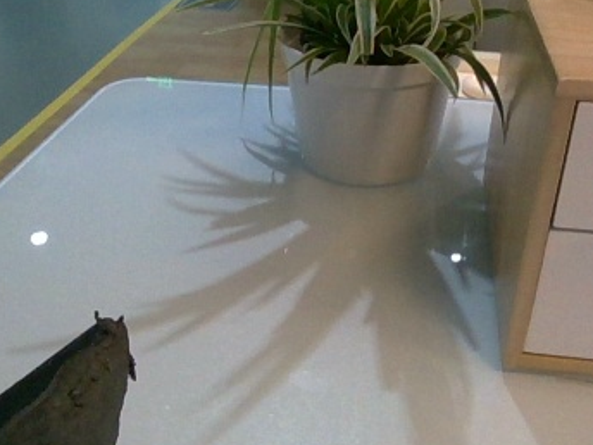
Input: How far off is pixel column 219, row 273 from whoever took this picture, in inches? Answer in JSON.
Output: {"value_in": 22.2}
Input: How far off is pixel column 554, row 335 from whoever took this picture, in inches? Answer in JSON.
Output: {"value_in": 17.1}
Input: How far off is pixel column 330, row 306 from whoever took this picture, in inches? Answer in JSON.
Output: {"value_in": 20.7}
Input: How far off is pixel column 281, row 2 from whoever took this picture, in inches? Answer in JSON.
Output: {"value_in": 24.4}
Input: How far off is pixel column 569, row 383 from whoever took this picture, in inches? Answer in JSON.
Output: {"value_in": 17.7}
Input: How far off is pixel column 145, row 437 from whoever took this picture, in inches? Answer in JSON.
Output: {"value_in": 16.8}
